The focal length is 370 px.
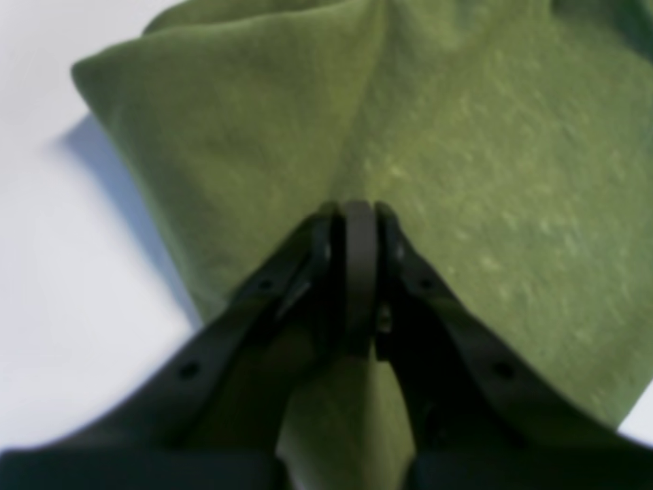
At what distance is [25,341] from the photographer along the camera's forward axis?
0.386 feet

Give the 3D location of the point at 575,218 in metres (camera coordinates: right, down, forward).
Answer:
(0.111, -0.012, 0.157)

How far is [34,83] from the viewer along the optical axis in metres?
0.114

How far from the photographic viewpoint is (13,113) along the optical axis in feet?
0.371

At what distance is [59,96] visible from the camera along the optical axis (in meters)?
0.116

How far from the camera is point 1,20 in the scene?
4.34 inches

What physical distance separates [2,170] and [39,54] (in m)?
0.036

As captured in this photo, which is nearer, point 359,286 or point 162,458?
point 162,458

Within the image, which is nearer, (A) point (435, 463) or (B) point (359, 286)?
(A) point (435, 463)

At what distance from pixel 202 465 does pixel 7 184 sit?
115 millimetres

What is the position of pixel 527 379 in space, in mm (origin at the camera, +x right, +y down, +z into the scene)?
(33, 22, 59)

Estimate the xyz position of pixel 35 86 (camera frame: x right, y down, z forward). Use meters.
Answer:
(-0.085, -0.047, 0.114)

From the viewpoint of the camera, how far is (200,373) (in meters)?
0.063

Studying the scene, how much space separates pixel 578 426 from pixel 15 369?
147 mm

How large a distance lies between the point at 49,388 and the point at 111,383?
0.055 ft

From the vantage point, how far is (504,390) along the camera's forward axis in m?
0.057

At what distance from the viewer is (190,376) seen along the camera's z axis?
6.4 cm

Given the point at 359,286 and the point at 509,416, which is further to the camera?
the point at 359,286

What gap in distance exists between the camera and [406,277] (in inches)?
3.46
